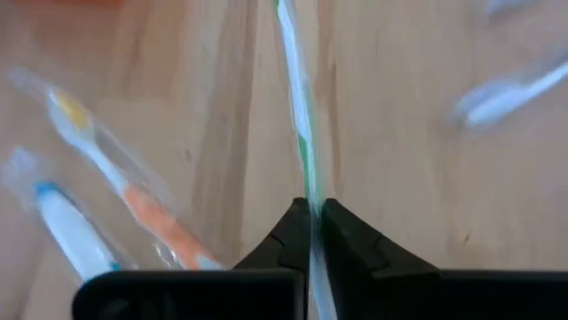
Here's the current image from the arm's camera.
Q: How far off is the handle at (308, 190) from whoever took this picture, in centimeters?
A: about 13.8 cm
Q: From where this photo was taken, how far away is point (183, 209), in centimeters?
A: about 13.8 cm
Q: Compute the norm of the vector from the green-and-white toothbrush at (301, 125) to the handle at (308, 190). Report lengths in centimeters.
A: about 3.6 cm
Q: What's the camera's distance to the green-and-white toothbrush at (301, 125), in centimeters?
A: about 15.1 cm
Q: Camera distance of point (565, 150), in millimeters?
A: about 141 mm
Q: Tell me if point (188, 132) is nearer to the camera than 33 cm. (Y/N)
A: Y
